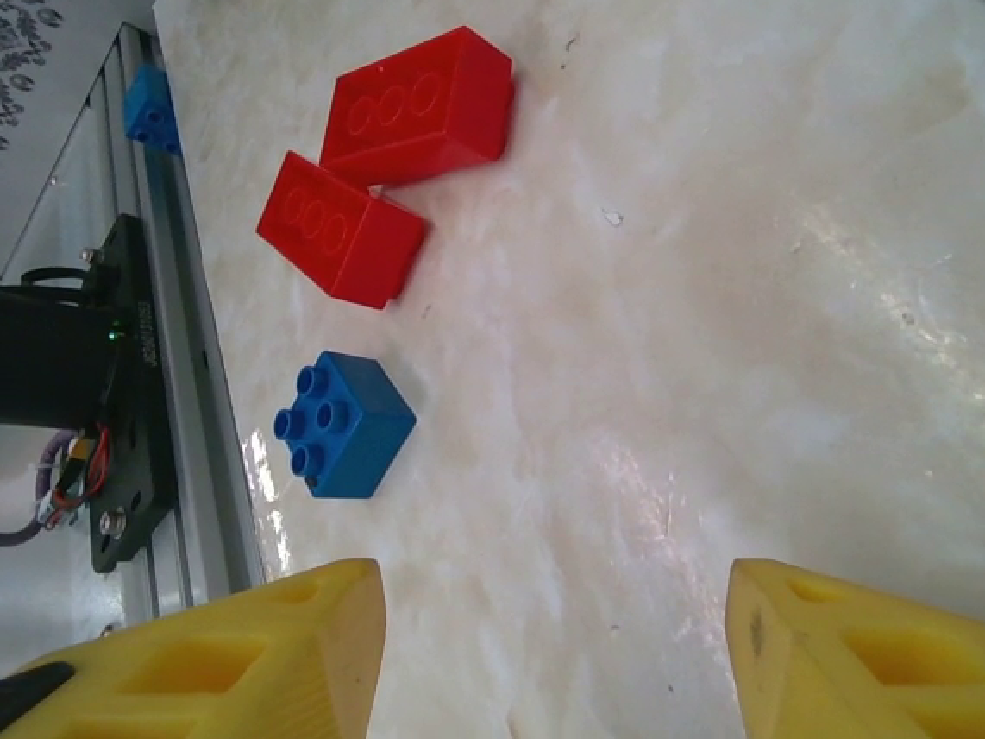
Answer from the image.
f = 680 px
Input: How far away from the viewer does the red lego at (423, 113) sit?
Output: 7.4 in.
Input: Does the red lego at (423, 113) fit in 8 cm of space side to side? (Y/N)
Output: Y.
